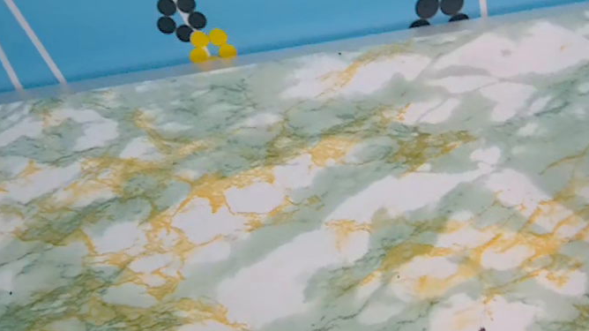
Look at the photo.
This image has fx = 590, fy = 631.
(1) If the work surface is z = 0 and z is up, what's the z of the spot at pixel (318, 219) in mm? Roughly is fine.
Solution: About 0 millimeters
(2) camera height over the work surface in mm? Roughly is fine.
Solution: About 276 millimeters
